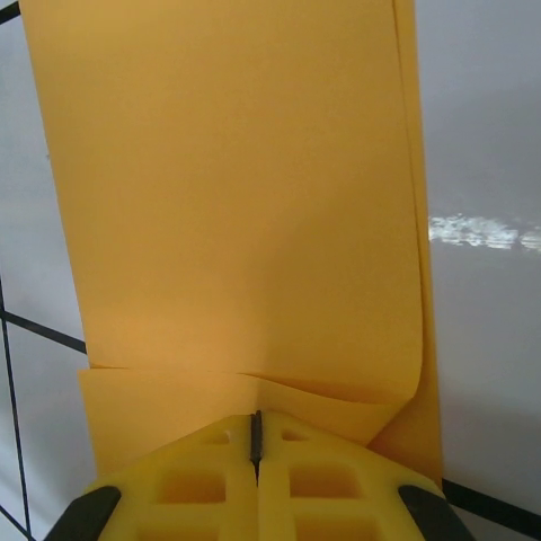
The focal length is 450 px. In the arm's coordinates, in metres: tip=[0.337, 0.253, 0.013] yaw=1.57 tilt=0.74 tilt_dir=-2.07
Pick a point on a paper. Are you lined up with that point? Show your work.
Paper: pixel (233, 140)
Spot straight below the gripper: (265, 434)
Gap right in the picture ≈ -0.004 m
Gap up in the picture ≈ 0.061 m
Picture right, in the arm's axes = (cos(yaw), sin(yaw)) = (cos(1.57), sin(1.57)) = (0.001, 1.000)
Picture up, in the arm's axes = (-sin(yaw), cos(yaw)) = (-1.000, 0.001)
Move = gap right * picture right + gap up * picture up = -0.004 * (0.001, 1.000) + 0.061 * (-1.000, 0.001) = (-0.061, -0.004) m
Target = tip + move = (0.337, 0.253) + (-0.061, -0.004) = (0.276, 0.249) m
Distance to move = sqrt((-0.061)^2 + (-0.004)^2) = 0.061 m
Lined up (within 0.02 m)? 0.061 >= 0.02, so no
